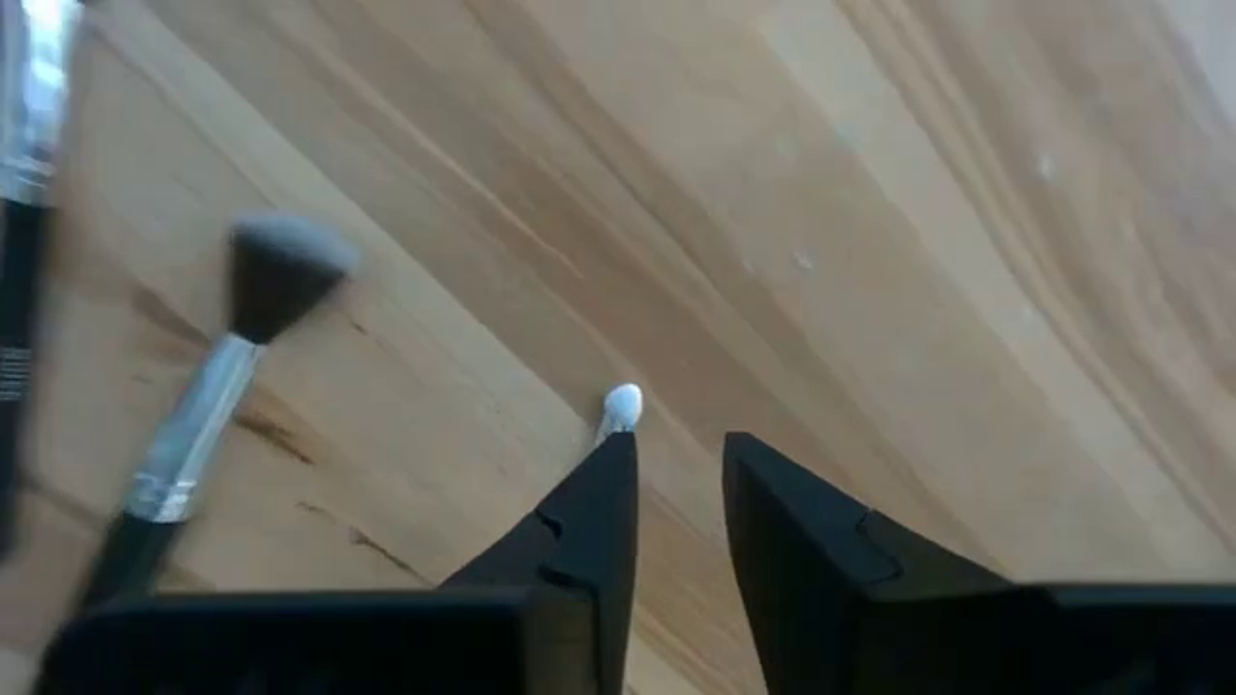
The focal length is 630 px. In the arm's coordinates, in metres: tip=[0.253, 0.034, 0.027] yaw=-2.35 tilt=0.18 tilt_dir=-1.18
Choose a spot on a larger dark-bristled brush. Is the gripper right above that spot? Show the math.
Larger dark-bristled brush: at (294, 259)
Spot straight below the gripper: (659, 392)
Offset right in the image ≈ -0.078 m
Offset up in the image ≈ 0.033 m
Image right, in the arm's axes = (cos(yaw), sin(yaw)) = (cos(-2.35), sin(-2.35)) = (-0.703, -0.711)
Image up, in the arm's axes = (-sin(yaw), cos(yaw)) = (0.711, -0.703)
Move = offset right × image right + offset up × image up = -0.078 × (-0.703, -0.711) + 0.033 × (0.711, -0.703) = (0.078, 0.032) m
Goal = tip + move = (0.253, 0.034) + (0.078, 0.032) = (0.331, 0.066) m
Length of the move = √(0.078² + 0.032²) = 0.084 m
Lined up (within 0.02 m)? 0.084 ≥ 0.02, so no
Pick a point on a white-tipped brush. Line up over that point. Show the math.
White-tipped brush: at (624, 402)
Spot straight below the gripper: (659, 392)
Offset right in the image ≈ -0.008 m
Offset up in the image ≈ -0.001 m
Image right, in the arm's axes = (cos(yaw), sin(yaw)) = (cos(-2.35), sin(-2.35)) = (-0.703, -0.711)
Image up, in the arm's axes = (-sin(yaw), cos(yaw)) = (0.711, -0.703)
Move = offset right × image right + offset up × image up = -0.008 × (-0.703, -0.711) + (-0.001) × (0.711, -0.703) = (0.005, 0.006) m
Goal = tip + move = (0.253, 0.034) + (0.005, 0.006) = (0.258, 0.040) m
Length of the move = √(0.005² + 0.006²) = 0.008 m
Lined up to begin with (within 0.02 m)? 0.008 < 0.02, so yes
